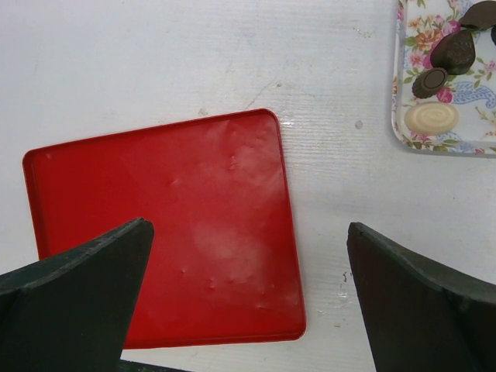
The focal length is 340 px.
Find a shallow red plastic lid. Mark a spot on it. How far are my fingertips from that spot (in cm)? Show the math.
Where the fingertips would meet: at (247, 228), depth ≈ 14.9 cm
Shallow red plastic lid: at (191, 174), depth ≈ 30.6 cm
Forward = object depth − fingertip depth = 30.6 − 14.9 = 15.7 cm
Right of the fingertips ≈ -5.6 cm
Down from the fingertips ≈ -3.1 cm
Distance = √(forward² + right² + down²) = √(15.7² + (-5.6)² + (-3.1)²) = 17.0 cm
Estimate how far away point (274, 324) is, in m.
0.30
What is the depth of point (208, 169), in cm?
30.4
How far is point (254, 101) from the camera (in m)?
0.29
